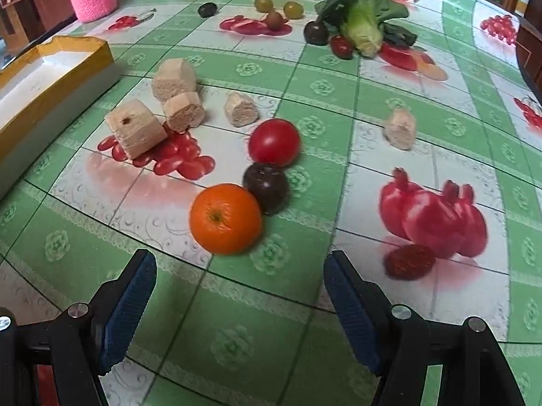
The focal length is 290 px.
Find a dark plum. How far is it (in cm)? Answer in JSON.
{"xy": [266, 188], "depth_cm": 14.2}
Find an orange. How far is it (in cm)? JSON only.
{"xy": [226, 217], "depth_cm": 12.7}
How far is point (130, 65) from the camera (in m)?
0.268
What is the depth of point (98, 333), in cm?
6.5
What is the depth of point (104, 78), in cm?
22.7
